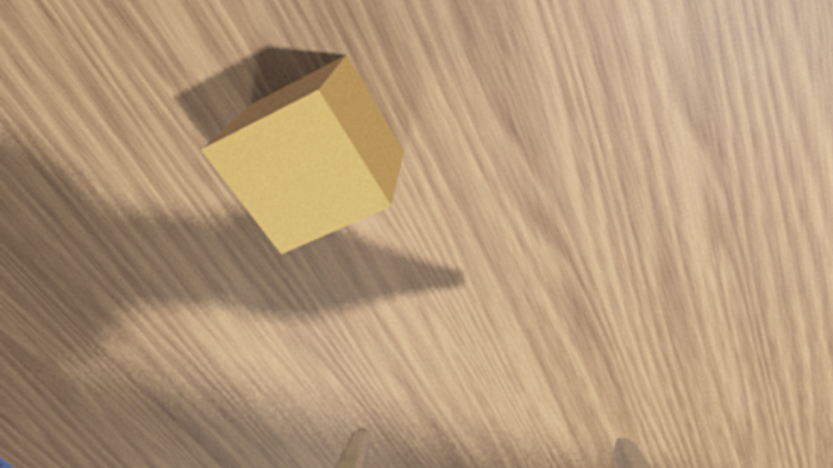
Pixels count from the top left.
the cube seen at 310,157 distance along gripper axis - 22 millimetres
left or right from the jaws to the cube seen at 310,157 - Left
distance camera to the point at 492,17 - 112 millimetres
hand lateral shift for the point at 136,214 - 91 millimetres left
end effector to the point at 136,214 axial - 49 millimetres
